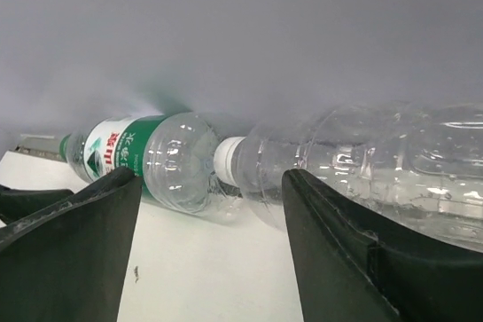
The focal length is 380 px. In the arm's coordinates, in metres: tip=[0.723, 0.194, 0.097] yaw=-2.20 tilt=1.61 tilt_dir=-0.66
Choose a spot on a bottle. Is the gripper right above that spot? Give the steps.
Bottle: at (478, 170)
Spot straight below the gripper: (315, 249)
Gap right in the image ≈ 0.083 m
Gap up in the image ≈ 0.011 m
Image right, in the arm's axes = (cos(yaw), sin(yaw)) = (cos(-2.20), sin(-2.20)) = (-0.589, -0.808)
Image up, in the arm's axes = (-sin(yaw), cos(yaw)) = (0.808, -0.589)
Move = gap right * image right + gap up * image up = 0.083 * (-0.589, -0.808) + 0.011 * (0.808, -0.589) = (-0.040, -0.074) m
Goal = tip + move = (0.723, 0.194) + (-0.040, -0.074) = (0.683, 0.120) m
Distance to move = sqrt((-0.040)^2 + (-0.074)^2) = 0.084 m
Lined up (within 0.02 m)? 0.084 >= 0.02, so no
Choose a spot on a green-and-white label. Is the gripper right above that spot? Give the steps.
Green-and-white label: at (120, 135)
Spot straight below the gripper: (315, 249)
Gap right in the image ≈ -0.100 m
Gap up in the image ≈ 0.089 m
Image right, in the arm's axes = (cos(yaw), sin(yaw)) = (cos(-2.20), sin(-2.20)) = (-0.589, -0.808)
Image up, in the arm's axes = (-sin(yaw), cos(yaw)) = (0.808, -0.589)
Move = gap right * image right + gap up * image up = -0.100 * (-0.589, -0.808) + 0.089 * (0.808, -0.589) = (0.131, 0.028) m
Goal = tip + move = (0.723, 0.194) + (0.131, 0.028) = (0.854, 0.222) m
Distance to move = sqrt(0.131^2 + 0.028^2) = 0.134 m
Lined up (within 0.02 m)? 0.134 >= 0.02, so no
